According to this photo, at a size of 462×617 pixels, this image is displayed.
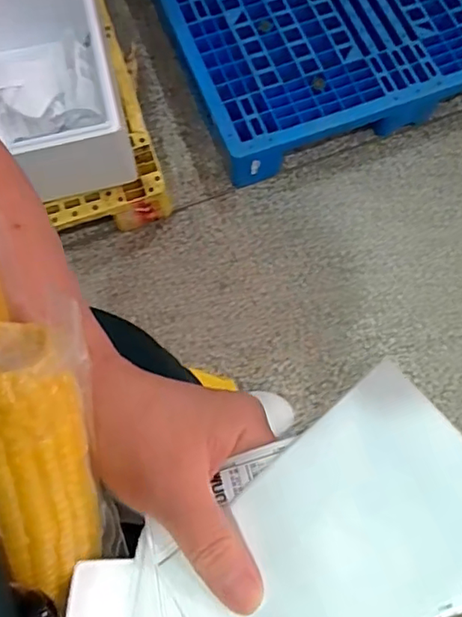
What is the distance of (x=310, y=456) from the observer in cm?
22.7

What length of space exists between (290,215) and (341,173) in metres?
0.18

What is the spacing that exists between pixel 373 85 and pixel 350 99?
0.234ft

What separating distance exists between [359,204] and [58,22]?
2.764 feet

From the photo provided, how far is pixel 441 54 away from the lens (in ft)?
4.31

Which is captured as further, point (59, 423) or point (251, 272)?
point (251, 272)

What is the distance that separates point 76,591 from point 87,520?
2.6 centimetres

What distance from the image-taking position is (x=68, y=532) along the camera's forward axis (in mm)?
219

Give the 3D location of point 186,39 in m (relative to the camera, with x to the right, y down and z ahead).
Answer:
(-0.117, -0.716, 1.393)

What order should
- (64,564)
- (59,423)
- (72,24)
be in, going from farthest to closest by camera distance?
(72,24) → (64,564) → (59,423)

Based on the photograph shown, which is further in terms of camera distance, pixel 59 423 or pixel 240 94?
pixel 240 94

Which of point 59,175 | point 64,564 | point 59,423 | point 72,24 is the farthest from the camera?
point 59,175

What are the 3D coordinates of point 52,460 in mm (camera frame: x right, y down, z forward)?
(-61, 52, 200)

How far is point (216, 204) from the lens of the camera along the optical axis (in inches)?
54.57

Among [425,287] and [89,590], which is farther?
[425,287]

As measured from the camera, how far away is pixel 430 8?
134.1cm

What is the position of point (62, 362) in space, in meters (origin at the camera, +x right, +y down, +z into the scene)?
(-0.057, 0.017, 0.192)

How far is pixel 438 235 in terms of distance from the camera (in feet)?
4.46

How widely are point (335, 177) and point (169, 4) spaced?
655 millimetres

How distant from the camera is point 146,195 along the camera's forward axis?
1.24m

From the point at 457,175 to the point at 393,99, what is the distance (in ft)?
0.94

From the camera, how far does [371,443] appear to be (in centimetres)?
22.0

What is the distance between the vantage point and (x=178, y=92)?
1.43 metres
